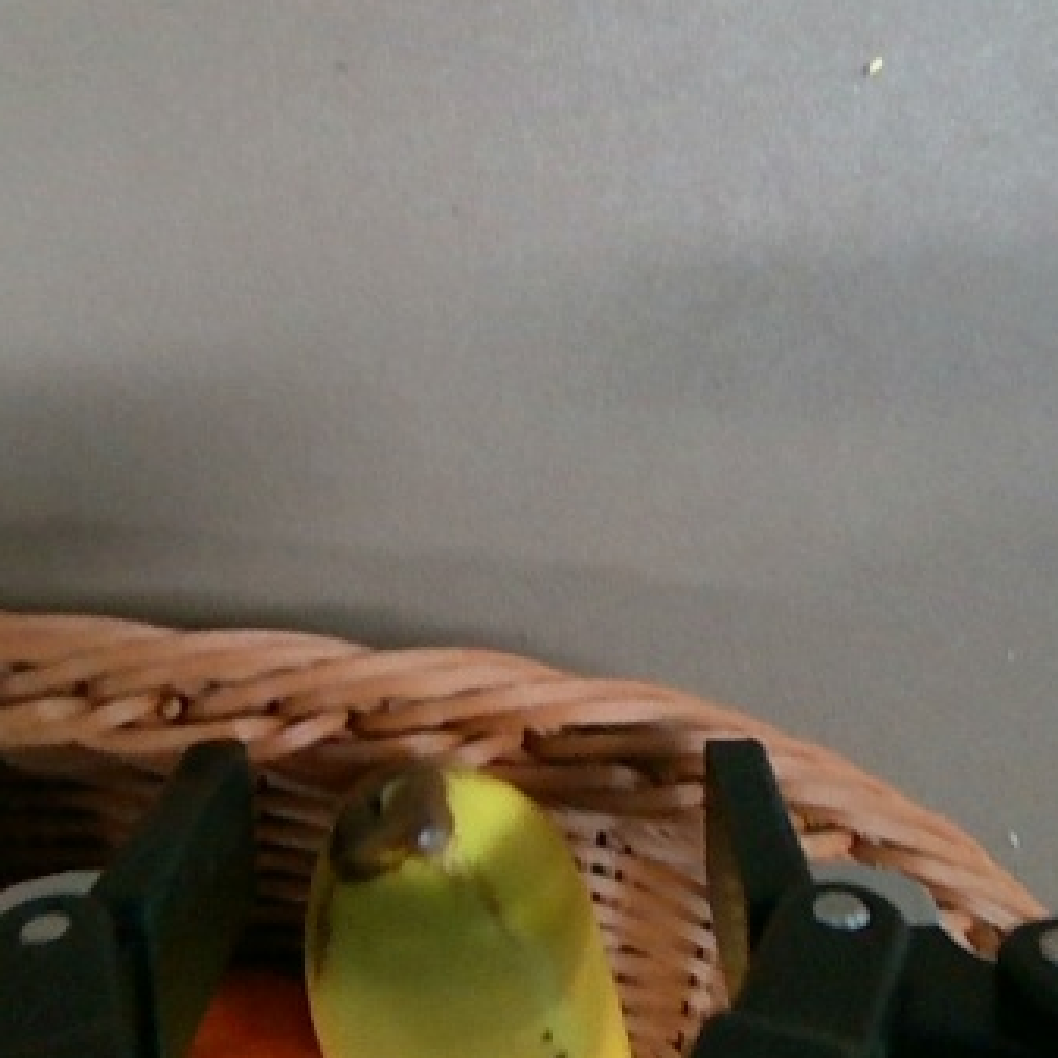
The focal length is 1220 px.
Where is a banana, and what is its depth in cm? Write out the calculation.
Pixel: (456, 955)
Edge pixels: (306, 932), (598, 932)
Apparent span = 598 - 306 = 292 px
Actual span ≈ 3.3 cm
Depth = focal length · actual span / apparent span = 1220 · 3.3 / 292 = 13.8 cm
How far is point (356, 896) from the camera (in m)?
0.13
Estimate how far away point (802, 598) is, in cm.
23.4
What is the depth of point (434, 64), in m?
0.22
